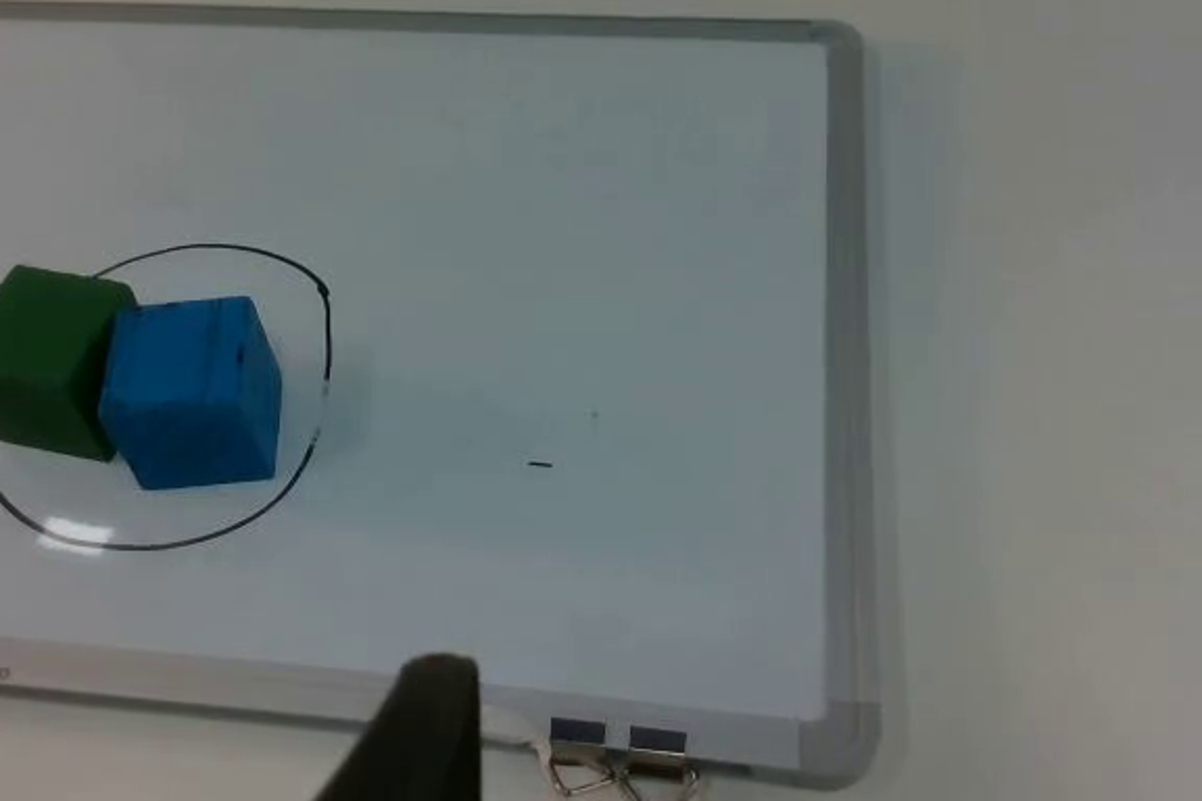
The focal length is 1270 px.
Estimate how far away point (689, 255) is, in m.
0.54
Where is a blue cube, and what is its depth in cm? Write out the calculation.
Location: (188, 403)
Edges: (181, 304), (198, 484)
Apparent size = √((198 - 181)² + (484 - 304)²) = 181 px
Actual size ≈ 6.7 cm
Distance = focal length · actual size / apparent size = 1270 · 6.7 / 181 = 47.0 cm
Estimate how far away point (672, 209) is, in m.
0.56
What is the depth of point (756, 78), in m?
0.61
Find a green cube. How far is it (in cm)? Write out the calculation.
Location: (30, 357)
Edges: (24, 445), (54, 272)
Apparent size = √((54 - 24)² + (445 - 272)²) = 176 px
Actual size ≈ 6.6 cm
Distance = focal length · actual size / apparent size = 1270 · 6.6 / 176 = 47.6 cm
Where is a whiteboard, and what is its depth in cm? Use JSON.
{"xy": [560, 220], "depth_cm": 55.6}
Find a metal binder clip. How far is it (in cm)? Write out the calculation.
Location: (656, 754)
Edges: (621, 773), (697, 783)
Apparent size = √((697 - 621)² + (783 - 773)²) = 77 px
Actual size ≈ 2.4 cm
Distance = focal length · actual size / apparent size = 1270 · 2.4 / 77 = 39.6 cm
